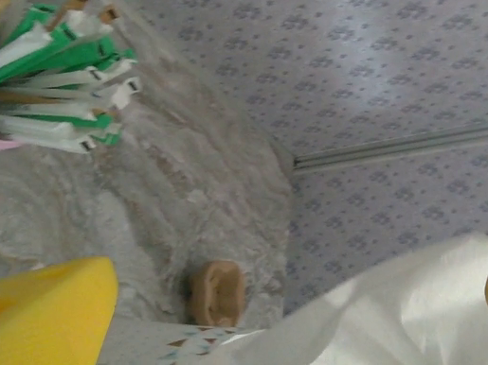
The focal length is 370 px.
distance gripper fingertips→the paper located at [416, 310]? Roughly 0.129m.
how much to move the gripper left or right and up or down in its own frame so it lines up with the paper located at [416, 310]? Right: 0.061m and down: 0.092m.
